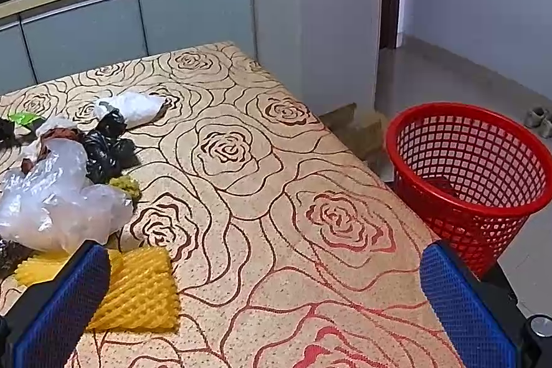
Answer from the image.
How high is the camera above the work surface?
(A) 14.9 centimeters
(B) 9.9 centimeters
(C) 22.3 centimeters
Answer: C
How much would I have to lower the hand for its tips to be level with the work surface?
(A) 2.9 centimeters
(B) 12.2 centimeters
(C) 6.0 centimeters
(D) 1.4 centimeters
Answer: B
